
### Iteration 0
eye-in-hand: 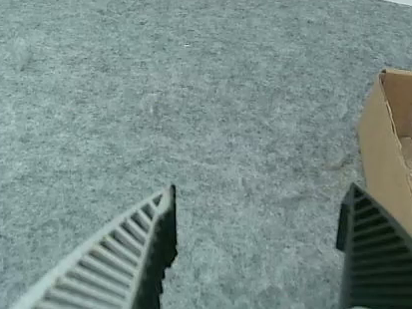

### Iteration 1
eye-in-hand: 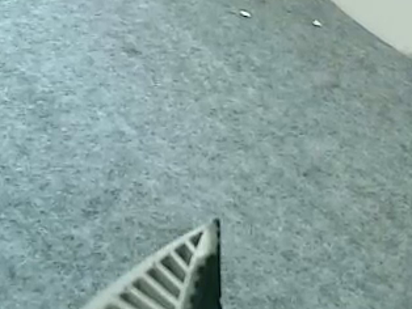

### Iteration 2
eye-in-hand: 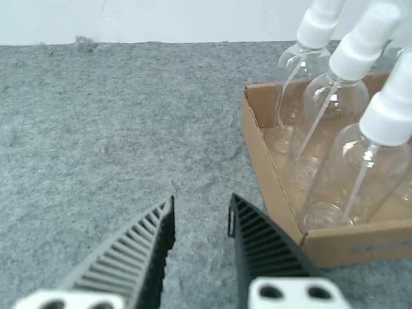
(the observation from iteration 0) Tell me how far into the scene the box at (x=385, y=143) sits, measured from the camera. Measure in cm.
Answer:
22.5
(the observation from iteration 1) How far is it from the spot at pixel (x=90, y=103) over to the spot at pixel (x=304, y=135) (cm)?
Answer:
11.1
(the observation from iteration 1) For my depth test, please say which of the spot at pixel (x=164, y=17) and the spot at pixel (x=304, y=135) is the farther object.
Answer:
spot at pixel (x=164, y=17)
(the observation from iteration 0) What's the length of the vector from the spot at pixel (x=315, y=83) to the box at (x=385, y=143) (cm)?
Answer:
6.8
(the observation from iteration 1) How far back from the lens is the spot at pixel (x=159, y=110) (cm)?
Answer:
30.8
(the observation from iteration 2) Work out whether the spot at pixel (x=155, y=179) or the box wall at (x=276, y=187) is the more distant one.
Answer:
spot at pixel (x=155, y=179)
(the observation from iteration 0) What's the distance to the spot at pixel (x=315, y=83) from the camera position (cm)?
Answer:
27.6
